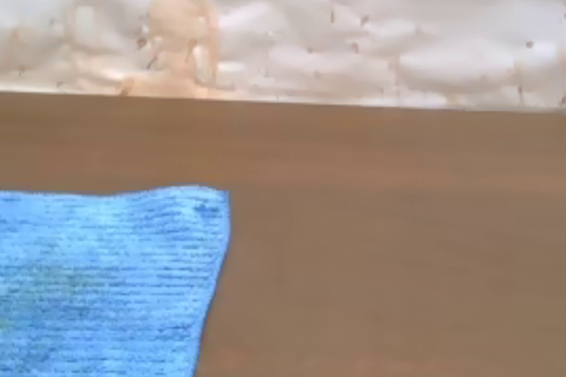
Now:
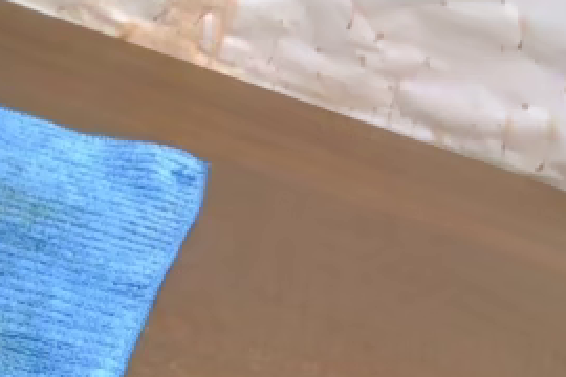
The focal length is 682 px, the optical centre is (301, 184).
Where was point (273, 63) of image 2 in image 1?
[271, 76]
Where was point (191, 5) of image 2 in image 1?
[177, 44]
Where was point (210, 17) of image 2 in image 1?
[198, 50]
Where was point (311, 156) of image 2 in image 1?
[327, 154]
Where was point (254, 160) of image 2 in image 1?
[272, 174]
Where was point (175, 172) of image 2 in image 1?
[197, 209]
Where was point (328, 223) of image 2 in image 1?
[356, 215]
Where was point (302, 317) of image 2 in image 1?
[349, 314]
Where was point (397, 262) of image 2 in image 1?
[434, 235]
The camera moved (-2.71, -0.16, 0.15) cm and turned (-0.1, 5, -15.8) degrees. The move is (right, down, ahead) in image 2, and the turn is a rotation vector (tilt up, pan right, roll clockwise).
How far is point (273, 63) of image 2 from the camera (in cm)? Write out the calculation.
In image 1: (271, 76)
Lens distortion: small
With the camera's turn undone = (271, 76) rotated by (0.1, -5, 15.8) degrees = (243, 62)
Disparity in x = 243 - 273 = -30 px
Pixels from centre = 243 - 301 = -58 px
Depth = (focal length * move right - pixels from centre * move ahead) / disparity = (682 * (-2.71) - (-58) * 0.15) / (-30) = (-1848.22 - (-8.7)) / (-30) = -1839.52 / (-30) = 61.3 cm
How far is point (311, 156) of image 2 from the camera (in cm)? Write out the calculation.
In image 1: (327, 154)
Lens distortion: small
With the camera's turn undone = (327, 154) rotated by (0.1, -5, 15.8) degrees = (276, 153)
Disparity in x = 276 - 311 = -35 px
Pixels from centre = 276 - 301 = -25 px
Depth = (focal length * move right - pixels from centre * move ahead) / disparity = (682 * (-2.71) - (-25) * 0.15) / (-35) = (-1848.22 - (-3.75)) / (-35) = -1844.47 / (-35) = 52.7 cm
